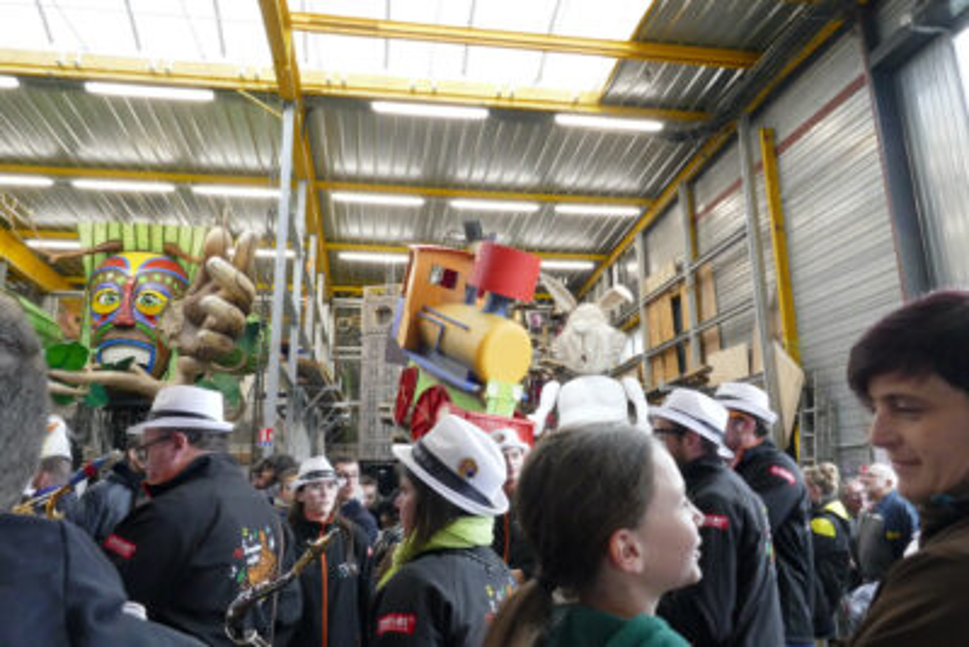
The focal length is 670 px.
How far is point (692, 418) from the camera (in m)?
2.090
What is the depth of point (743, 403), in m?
2.590
